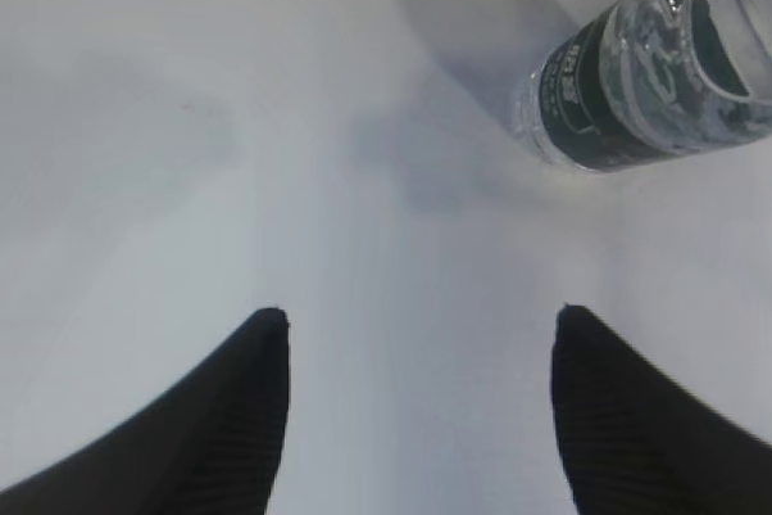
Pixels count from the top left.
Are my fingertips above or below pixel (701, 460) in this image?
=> above
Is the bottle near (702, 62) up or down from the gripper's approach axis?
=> up
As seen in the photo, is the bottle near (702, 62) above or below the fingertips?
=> above
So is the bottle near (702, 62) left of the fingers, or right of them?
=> right
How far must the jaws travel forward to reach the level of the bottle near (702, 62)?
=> 2.7 in
